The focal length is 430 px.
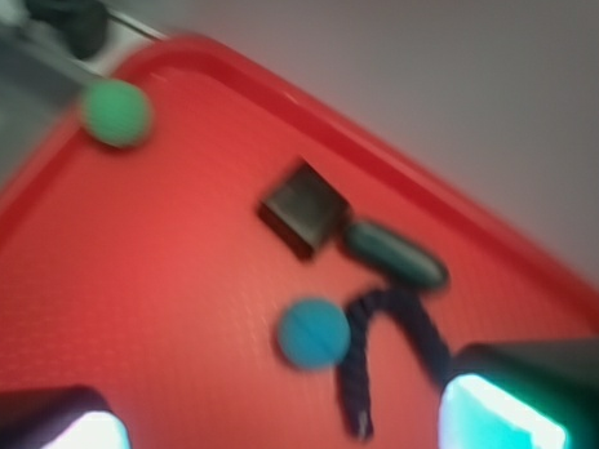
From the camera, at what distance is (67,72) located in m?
0.30

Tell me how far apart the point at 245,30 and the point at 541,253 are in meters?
0.25

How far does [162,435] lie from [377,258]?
159 millimetres

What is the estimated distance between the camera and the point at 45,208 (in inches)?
10.09

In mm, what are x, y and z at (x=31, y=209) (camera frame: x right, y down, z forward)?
(-165, -10, 254)

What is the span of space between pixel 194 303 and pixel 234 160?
98 millimetres

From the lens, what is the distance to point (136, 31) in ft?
1.03

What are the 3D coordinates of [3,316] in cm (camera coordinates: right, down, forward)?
(-17.2, 5.2, 23.1)

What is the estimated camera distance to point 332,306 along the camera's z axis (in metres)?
0.23

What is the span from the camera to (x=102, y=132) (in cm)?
25.3

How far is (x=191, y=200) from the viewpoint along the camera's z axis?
27.0 cm

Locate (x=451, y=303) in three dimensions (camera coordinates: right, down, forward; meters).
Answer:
(0.096, 0.050, 0.268)

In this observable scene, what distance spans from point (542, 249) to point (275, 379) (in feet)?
0.65

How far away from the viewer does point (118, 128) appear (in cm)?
25.4

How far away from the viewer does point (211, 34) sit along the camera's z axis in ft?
0.99

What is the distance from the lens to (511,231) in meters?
0.28

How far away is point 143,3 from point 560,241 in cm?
33.3

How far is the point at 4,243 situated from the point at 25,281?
0.03 meters
